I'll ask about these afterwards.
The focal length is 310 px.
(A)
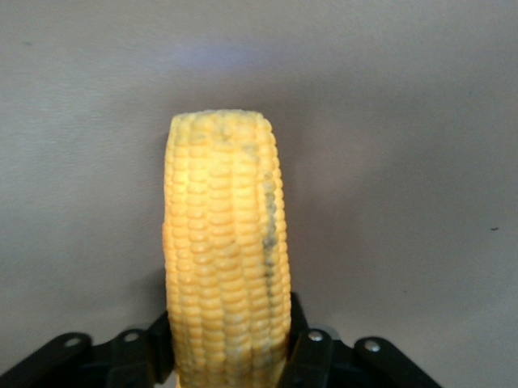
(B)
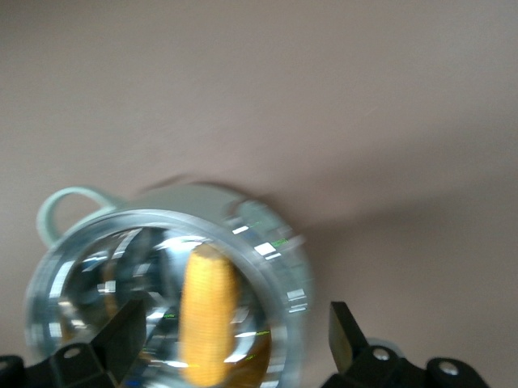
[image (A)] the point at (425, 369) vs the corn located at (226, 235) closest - the corn located at (226, 235)
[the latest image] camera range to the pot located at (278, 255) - 10.8 in
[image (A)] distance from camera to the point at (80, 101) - 4.9 in
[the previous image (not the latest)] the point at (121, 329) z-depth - 6.0 in
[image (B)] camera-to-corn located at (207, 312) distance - 10.5 in
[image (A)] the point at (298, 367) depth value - 3.6 in
